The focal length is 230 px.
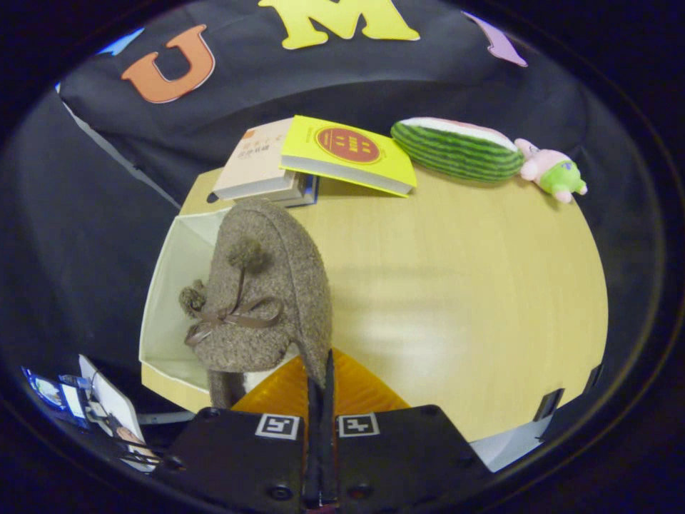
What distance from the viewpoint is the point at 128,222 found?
588 mm

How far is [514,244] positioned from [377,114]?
1.712 ft

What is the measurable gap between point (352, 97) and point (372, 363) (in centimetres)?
70.2

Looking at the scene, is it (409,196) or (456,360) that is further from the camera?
(409,196)

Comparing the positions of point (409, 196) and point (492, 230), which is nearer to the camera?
point (492, 230)

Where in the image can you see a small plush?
[554, 173]

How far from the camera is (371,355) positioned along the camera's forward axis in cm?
32.5

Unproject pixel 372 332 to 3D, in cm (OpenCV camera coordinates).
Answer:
(5.0, 13.5, 34.2)

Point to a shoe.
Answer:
[269,286]

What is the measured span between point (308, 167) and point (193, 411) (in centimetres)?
63.0

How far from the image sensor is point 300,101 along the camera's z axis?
0.48m

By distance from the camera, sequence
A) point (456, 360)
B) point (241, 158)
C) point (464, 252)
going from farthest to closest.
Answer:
point (241, 158) > point (464, 252) > point (456, 360)

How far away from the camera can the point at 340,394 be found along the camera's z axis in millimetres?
88

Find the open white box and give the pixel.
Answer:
(169, 293)

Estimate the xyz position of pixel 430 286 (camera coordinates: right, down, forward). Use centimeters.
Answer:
(14.9, 5.6, 36.3)

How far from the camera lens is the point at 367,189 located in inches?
18.97

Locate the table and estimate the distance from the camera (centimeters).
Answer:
(462, 286), 35.2 centimeters

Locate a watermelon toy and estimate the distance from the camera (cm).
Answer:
(459, 148), 34.8 cm

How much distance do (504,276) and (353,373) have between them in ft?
1.23

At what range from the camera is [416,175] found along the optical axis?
48.1cm

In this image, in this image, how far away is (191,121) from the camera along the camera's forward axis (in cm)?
48.4

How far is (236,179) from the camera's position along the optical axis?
396 mm
